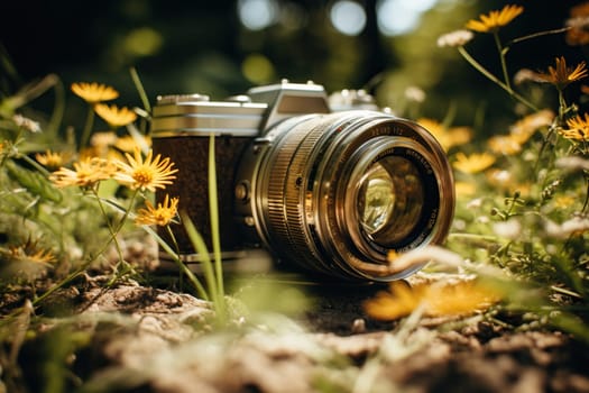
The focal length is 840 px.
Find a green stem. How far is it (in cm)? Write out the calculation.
Position in the image: (214, 216)
Opposite edges: (210, 135), (221, 296)
Size in pixels = sqrt((221 - 210)^2 + (296 - 135)^2) = 161 px
Actual size ≈ 5.2 cm
Depth = focal length * actual size / size in pixels = 840 * 5.2 / 161 = 27.1 cm
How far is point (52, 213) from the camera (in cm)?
35.3
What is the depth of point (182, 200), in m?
0.339
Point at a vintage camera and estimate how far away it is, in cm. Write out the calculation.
Position in the image: (306, 177)
Opposite edges: (154, 144), (452, 211)
Size in pixels = sqrt((452 - 154)^2 + (211 - 144)^2) = 305 px
Actual size ≈ 11.8 cm
Depth = focal length * actual size / size in pixels = 840 * 11.8 / 305 = 32.5 cm
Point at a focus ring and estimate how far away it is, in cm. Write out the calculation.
Position in the image: (291, 186)
Opposite edges: (287, 245), (296, 126)
Size in pixels = sqrt((296 - 287)^2 + (245 - 126)^2) = 119 px
Actual size ≈ 4.5 cm
Depth = focal length * actual size / size in pixels = 840 * 4.5 / 119 = 31.8 cm
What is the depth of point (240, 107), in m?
0.352
